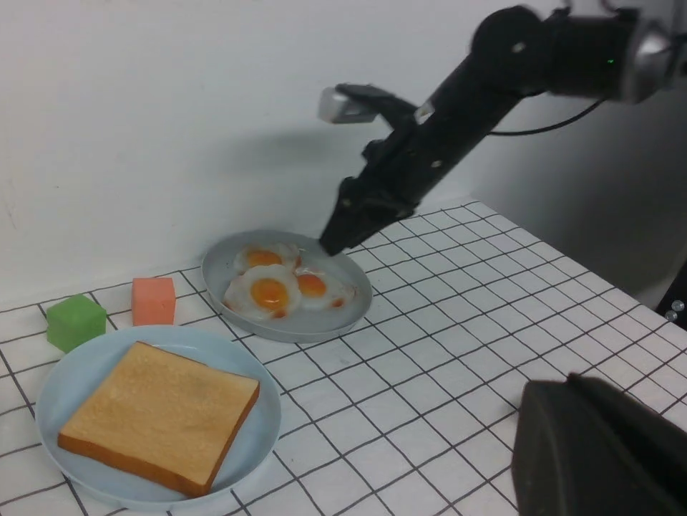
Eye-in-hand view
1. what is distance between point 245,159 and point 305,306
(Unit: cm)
17.2 cm
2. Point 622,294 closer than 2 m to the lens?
Yes
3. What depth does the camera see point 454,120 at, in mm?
514 mm
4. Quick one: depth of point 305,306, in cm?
69.1 cm
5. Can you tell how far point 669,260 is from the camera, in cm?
181.5 cm
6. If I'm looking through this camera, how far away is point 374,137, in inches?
32.1 in
